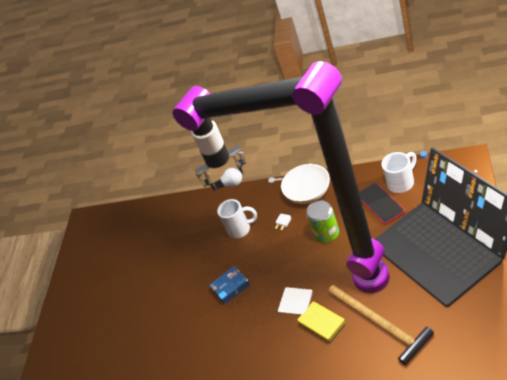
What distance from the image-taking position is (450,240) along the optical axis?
79.16 inches

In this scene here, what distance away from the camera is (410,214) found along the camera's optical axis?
2108 mm

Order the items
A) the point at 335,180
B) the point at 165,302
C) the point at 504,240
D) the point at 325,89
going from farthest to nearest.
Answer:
the point at 165,302 > the point at 504,240 > the point at 335,180 > the point at 325,89

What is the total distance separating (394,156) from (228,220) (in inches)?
20.83

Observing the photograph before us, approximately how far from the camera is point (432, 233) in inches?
80.40

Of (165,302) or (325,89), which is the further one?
(165,302)

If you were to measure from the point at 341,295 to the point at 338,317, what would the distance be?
0.228 ft

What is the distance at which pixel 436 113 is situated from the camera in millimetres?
3290

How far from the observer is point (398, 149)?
3209mm

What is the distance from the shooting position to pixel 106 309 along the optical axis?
2216 mm

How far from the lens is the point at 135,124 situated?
387.5 cm

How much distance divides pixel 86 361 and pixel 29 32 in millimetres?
3334

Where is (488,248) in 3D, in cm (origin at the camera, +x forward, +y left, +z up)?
(195.4, -62.2, -15.4)

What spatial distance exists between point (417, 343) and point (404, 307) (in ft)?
0.425

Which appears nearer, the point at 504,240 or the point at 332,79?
the point at 332,79

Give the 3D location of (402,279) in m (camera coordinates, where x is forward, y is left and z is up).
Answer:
(1.986, -0.400, -0.240)

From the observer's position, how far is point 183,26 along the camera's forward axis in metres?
4.391
